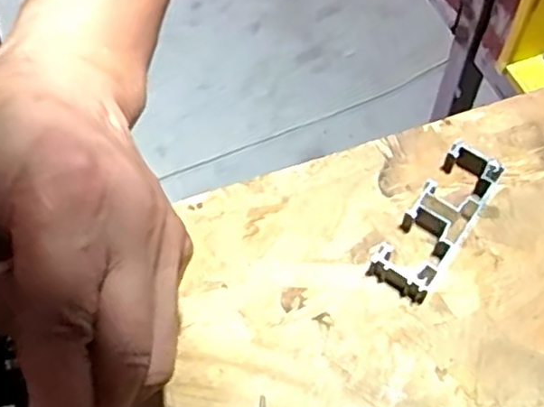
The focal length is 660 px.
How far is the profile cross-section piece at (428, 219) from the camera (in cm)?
34.8
